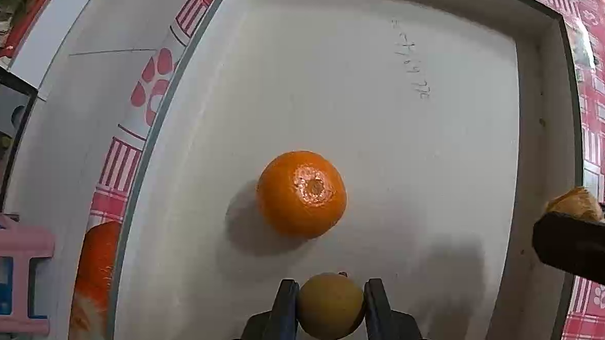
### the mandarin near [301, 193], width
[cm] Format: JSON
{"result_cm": 3.7}

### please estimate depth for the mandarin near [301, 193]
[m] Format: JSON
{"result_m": 0.123}

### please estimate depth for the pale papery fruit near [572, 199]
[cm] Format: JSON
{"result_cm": 9.2}

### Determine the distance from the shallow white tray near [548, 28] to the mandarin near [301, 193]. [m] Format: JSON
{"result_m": 0.201}

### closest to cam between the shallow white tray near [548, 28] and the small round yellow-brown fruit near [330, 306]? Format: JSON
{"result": "small round yellow-brown fruit"}

